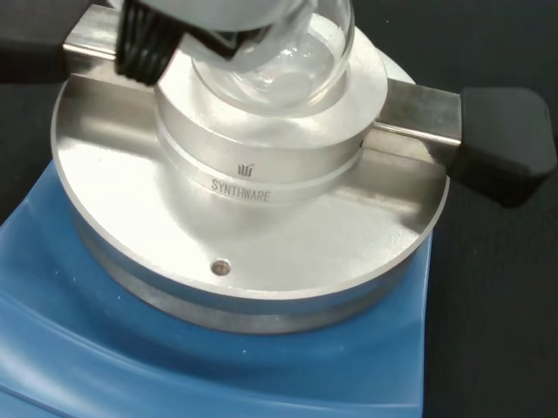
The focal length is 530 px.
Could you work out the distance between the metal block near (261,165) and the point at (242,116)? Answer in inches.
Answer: About 0.6 inches.
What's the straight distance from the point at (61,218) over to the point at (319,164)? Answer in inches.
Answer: About 3.9 inches.
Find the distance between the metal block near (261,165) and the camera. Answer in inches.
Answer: About 6.4 inches.
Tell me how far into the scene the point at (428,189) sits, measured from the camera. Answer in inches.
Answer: About 7.5 inches.
